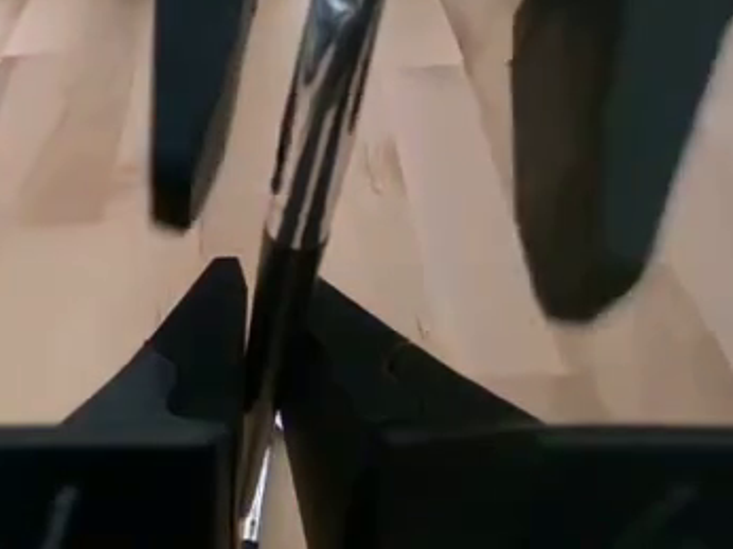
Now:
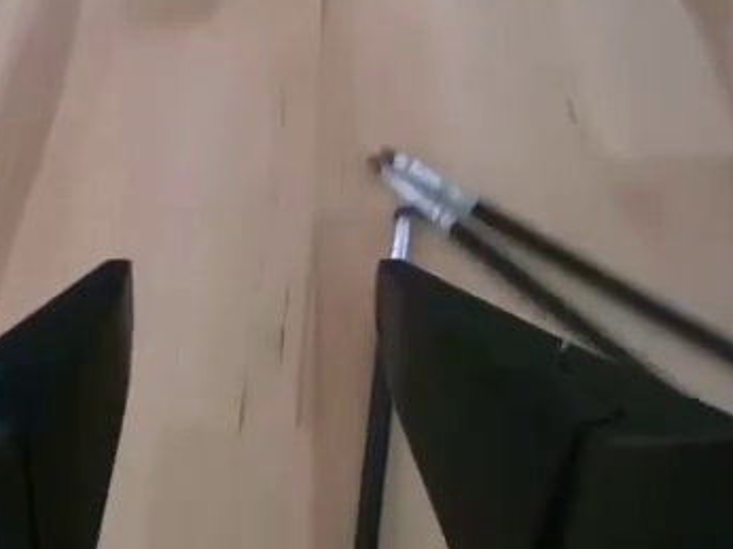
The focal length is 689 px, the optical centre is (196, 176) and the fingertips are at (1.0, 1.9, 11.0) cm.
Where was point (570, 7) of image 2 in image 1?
[423, 227]
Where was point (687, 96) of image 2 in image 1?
[520, 317]
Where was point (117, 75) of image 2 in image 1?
[3, 276]
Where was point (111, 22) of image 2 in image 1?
[0, 223]
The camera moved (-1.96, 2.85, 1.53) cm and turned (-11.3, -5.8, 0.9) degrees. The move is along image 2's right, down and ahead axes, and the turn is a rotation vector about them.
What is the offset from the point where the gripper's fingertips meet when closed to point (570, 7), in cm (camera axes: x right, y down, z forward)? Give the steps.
In image 1: (423, 227)
Lens distortion: small
With the camera's turn undone = (423, 227) rotated by (11.3, 5.8, -0.9) degrees = (505, 85)
Disparity in y = 85 - 7 = 78 px
Pixels from centre = 85 - 176 = -91 px
Depth = (focal length * move down - pixels from centre * move ahead) / disparity = (689 * 2.85 - (-91) * 1.53) / 78 = (1963.65 - (-139.23)) / 78 = 2102.88 / 78 = 27.0 cm
Right of the camera ~ 14.9 cm
Down from the camera ~ -6.7 cm
From the fingertips = (right, down, depth) - fingertips = (14.9, -6.7, 27.0) - (1.0, 1.9, 11.0) = (13.9, -8.6, 16.0) cm
Between the fingers? no
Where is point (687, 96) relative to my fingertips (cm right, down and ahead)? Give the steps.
In image 1: (520, 317)
Lens distortion: small
With the camera's turn undone = (520, 317) rotated by (11.3, 5.8, -0.9) degrees = (603, 177)
Disparity in x = 603 - 687 = -84 px
Pixels from centre = 603 - 196 = 407 px
Depth = (focal length * move right - pixels from centre * move ahead) / disparity = (689 * (-1.96) - 407 * 1.53) / (-84) = (-1350.44 - 622.71) / (-84) = -1973.15 / (-84) = 23.5 cm
Right of the camera ~ 17.0 cm
Down from the camera ~ -2.8 cm
From the fingertips = (right, down, depth) - fingertips = (17.0, -2.8, 23.5) - (1.0, 1.9, 11.0) = (16.0, -4.7, 12.5) cm
Between the fingers? no
